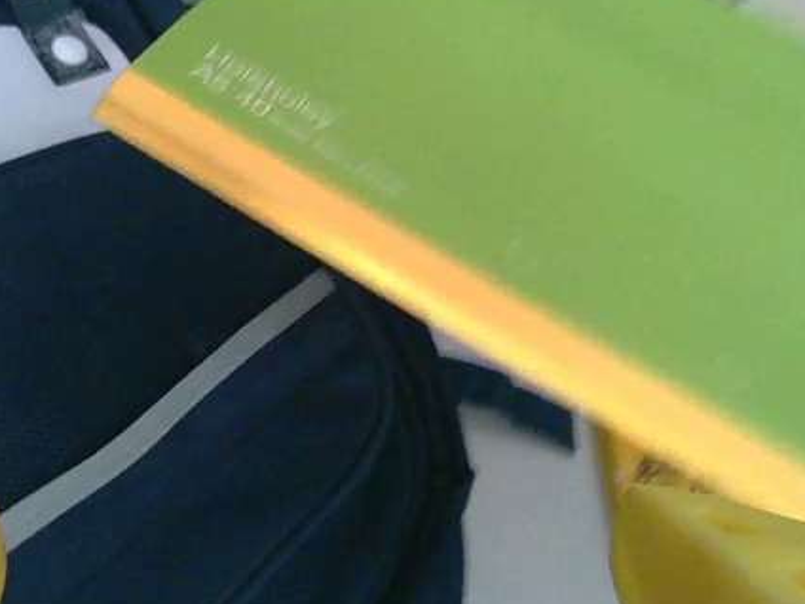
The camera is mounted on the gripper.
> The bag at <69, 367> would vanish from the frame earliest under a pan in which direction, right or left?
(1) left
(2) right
(2)
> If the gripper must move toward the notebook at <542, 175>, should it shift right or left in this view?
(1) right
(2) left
(1)
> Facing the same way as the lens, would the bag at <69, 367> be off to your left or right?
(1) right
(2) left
(2)
